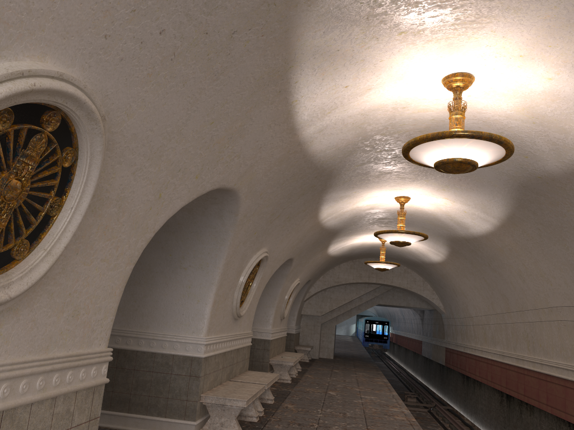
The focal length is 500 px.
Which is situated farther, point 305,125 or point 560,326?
point 560,326

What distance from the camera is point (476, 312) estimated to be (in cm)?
1396

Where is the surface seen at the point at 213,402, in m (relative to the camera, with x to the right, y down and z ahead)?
(-0.93, 2.39, 6.34)

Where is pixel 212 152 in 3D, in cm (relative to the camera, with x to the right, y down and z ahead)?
(-64, -54, 422)

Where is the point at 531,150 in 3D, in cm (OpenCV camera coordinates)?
(293, -77, 597)

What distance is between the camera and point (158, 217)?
4051mm

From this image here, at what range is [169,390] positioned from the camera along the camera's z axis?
635 centimetres

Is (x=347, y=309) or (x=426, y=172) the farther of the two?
(x=347, y=309)

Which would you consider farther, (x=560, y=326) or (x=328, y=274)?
(x=328, y=274)

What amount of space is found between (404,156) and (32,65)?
3565 millimetres

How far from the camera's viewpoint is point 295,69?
4006mm

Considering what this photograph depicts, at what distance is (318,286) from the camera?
18.9 m

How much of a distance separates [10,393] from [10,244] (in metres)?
0.85

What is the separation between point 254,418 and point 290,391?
3.41 metres

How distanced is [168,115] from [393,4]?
1.82 m

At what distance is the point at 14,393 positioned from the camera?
108 inches

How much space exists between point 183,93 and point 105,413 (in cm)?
483

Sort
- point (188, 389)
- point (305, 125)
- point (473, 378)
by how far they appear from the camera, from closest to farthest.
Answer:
1. point (305, 125)
2. point (188, 389)
3. point (473, 378)

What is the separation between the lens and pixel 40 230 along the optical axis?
283cm

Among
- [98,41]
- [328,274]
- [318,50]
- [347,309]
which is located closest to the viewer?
[98,41]

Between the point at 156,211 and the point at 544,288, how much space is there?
25.0 feet

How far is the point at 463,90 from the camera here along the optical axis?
190 inches

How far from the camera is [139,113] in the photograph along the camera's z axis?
120 inches
